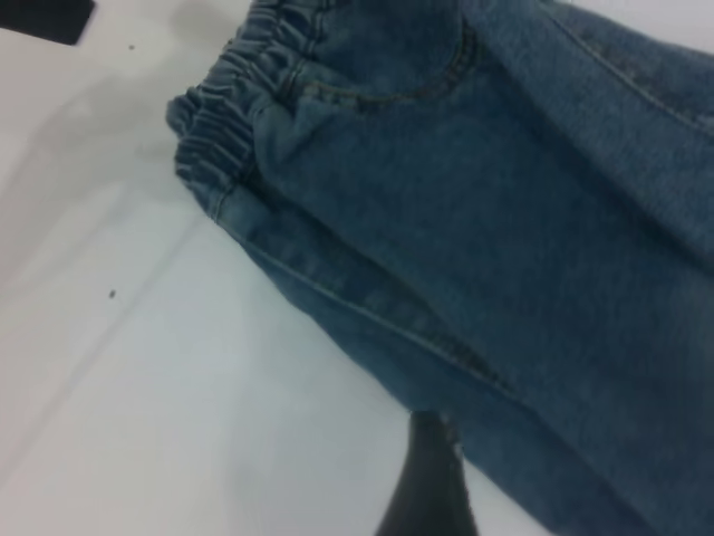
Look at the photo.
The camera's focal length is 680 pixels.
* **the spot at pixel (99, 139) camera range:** 0.42 metres.
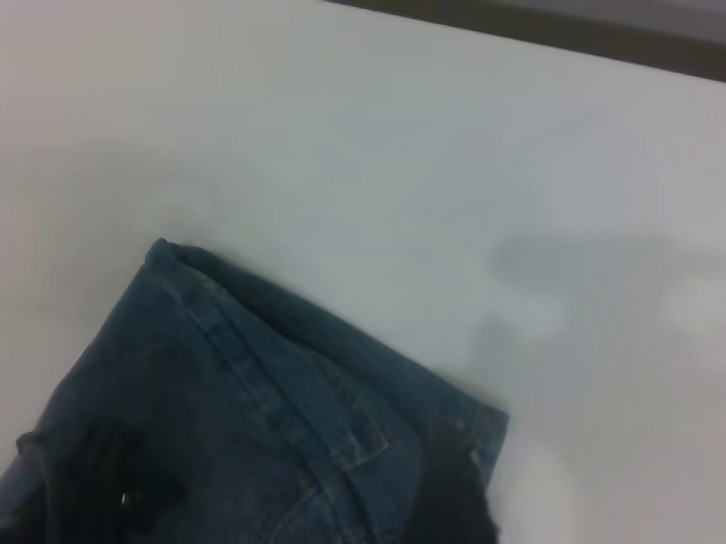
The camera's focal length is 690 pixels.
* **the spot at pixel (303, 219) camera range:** 0.40 metres.
